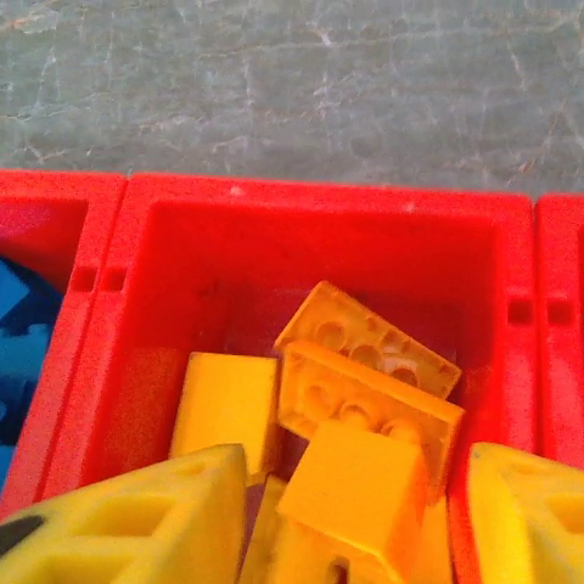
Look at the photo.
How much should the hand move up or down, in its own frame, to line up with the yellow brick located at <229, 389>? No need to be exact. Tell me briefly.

Move 3 cm down.

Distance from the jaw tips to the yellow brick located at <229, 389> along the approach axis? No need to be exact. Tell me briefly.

Around 6 cm forward.

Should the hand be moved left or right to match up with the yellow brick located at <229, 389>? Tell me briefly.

Hmm, left.

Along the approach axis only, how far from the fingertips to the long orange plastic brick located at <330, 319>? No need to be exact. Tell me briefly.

About 9 cm along the axis.

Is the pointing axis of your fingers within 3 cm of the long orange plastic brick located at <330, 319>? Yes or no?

Yes

